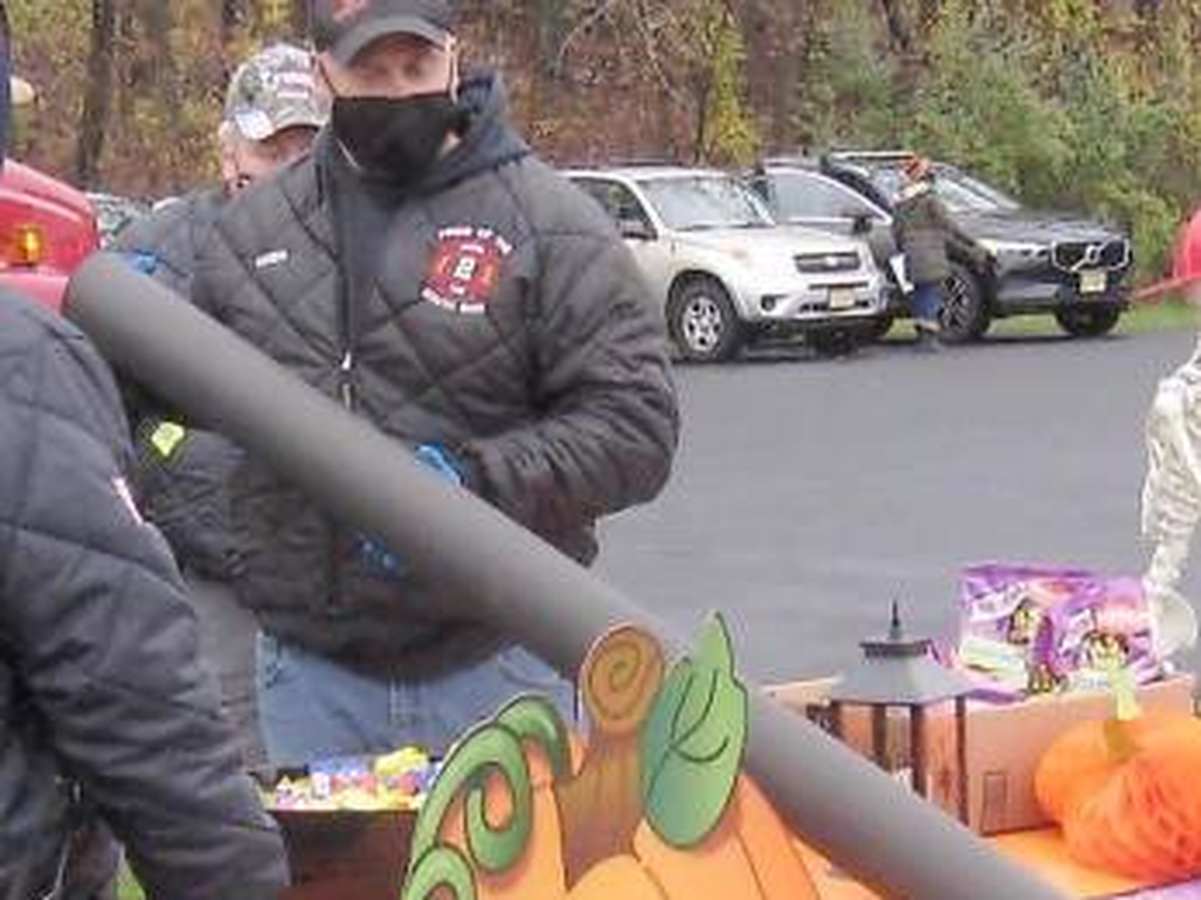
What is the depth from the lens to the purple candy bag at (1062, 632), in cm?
424.6
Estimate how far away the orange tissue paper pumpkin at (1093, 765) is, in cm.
388.3
